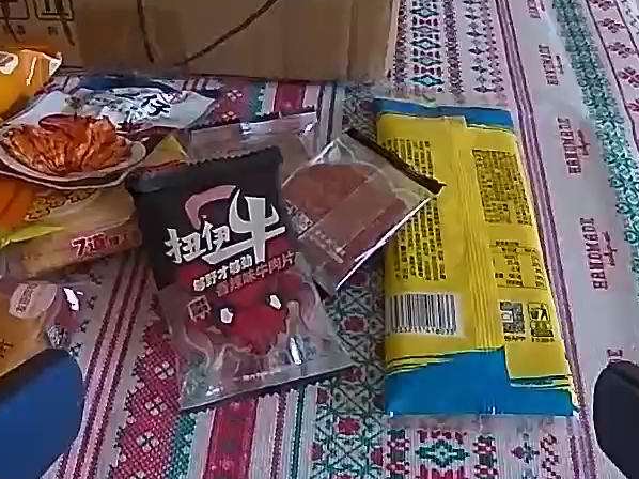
Prompt: Suppose a light puff of air blows the black beef-snack pouch slightly toward the camera's right. Do the black beef-snack pouch and the long yellow packet at (471, 314) end up further apart or closer together?
Response: closer together

Prompt: If an object sitting exactly at the photo's centre swapped places with the long yellow packet at (471, 314), which way would the long yellow packet at (471, 314) move, right or left?
Response: left

